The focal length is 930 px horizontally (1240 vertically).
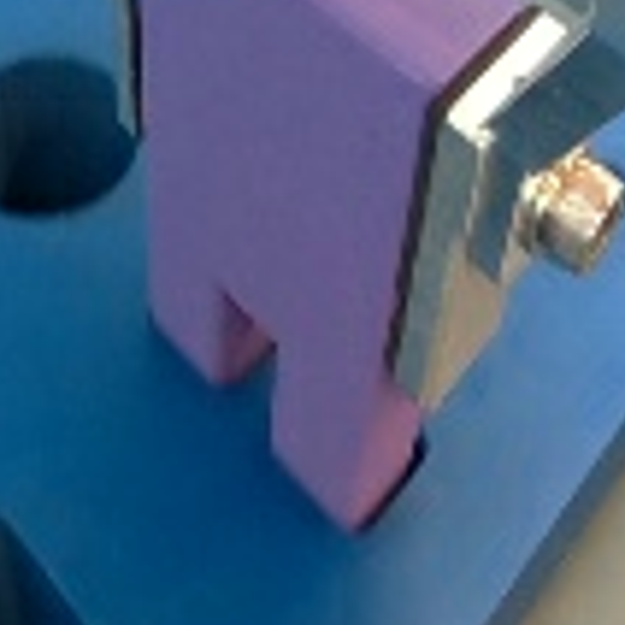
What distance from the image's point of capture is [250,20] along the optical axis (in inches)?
5.04

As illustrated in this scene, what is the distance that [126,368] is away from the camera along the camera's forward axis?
0.17 metres

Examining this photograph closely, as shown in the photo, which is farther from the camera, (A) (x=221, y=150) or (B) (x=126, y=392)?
(B) (x=126, y=392)

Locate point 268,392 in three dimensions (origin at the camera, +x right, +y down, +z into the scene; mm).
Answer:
(-8, 11, 172)

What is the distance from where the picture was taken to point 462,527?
0.531 ft

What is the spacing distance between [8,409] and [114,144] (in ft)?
0.25

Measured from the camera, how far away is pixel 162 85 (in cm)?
14.8

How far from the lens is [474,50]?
0.12 meters

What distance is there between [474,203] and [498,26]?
17mm

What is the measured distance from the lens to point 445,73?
11.3cm

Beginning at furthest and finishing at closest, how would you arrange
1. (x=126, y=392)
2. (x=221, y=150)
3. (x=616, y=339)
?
(x=616, y=339) → (x=126, y=392) → (x=221, y=150)

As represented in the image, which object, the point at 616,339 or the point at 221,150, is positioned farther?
the point at 616,339

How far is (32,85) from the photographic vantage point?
218 mm

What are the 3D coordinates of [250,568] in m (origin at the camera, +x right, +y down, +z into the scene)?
(-0.010, 0.032, 0.152)

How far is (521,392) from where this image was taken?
0.18 m

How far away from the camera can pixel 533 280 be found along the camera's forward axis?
0.640 feet

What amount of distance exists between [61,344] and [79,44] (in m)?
0.07

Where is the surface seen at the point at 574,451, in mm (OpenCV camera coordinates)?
(48, 19, 174)

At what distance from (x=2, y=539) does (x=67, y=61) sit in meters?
0.10

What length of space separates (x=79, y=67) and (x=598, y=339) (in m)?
0.12

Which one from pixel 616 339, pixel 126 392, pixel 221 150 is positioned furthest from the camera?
pixel 616 339

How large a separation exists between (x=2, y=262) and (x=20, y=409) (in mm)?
29
